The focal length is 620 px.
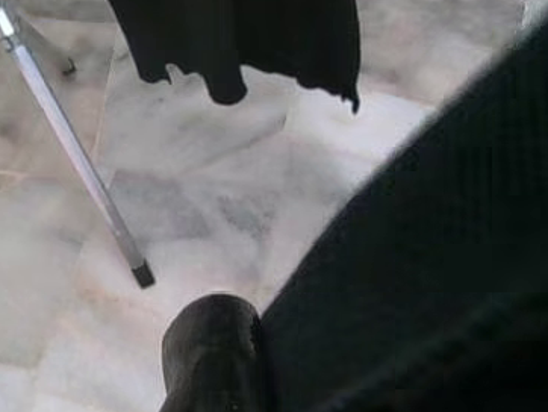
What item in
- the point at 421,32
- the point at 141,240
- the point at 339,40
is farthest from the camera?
the point at 421,32

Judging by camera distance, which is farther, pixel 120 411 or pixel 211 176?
pixel 211 176

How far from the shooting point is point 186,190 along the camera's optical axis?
89.4 cm

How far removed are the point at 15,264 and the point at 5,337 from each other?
0.365ft

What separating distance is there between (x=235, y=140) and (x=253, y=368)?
87.1cm

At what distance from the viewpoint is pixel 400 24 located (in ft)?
3.338

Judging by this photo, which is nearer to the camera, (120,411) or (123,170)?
(120,411)

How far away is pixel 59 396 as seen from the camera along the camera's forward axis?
0.754m

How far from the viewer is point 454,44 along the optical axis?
3.235ft

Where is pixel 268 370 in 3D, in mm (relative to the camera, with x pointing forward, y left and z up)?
(74, 1, -20)

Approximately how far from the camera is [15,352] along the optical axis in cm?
78.7

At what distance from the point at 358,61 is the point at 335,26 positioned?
0.085 meters

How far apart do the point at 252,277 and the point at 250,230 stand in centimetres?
7.1

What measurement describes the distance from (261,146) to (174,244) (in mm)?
197

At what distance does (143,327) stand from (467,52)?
24.72 inches

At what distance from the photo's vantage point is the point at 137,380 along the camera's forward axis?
2.483 feet

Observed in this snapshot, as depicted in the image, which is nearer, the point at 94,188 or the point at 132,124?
the point at 94,188

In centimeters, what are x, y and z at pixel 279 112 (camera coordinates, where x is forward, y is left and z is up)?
(94.9, -0.6, 13.8)

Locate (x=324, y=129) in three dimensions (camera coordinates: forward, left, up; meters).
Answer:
(0.926, -0.072, 0.109)

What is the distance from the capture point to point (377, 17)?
1.032 meters

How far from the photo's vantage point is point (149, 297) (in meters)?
0.813

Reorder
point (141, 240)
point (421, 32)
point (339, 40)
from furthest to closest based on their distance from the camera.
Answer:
1. point (421, 32)
2. point (141, 240)
3. point (339, 40)

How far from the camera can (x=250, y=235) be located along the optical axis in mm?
847
